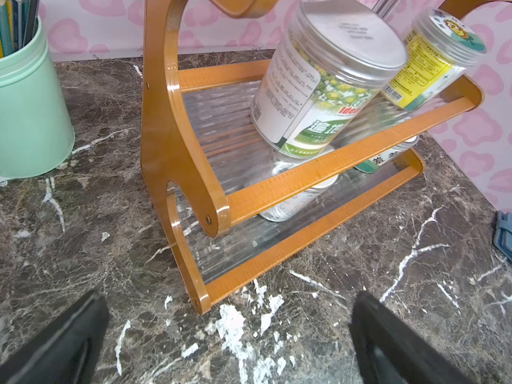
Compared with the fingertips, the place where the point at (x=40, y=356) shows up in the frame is lower.
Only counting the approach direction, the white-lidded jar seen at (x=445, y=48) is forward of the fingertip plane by 0.233 m.
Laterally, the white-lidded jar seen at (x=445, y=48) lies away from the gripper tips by 0.237 m to the right.
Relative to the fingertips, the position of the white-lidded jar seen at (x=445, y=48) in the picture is higher.
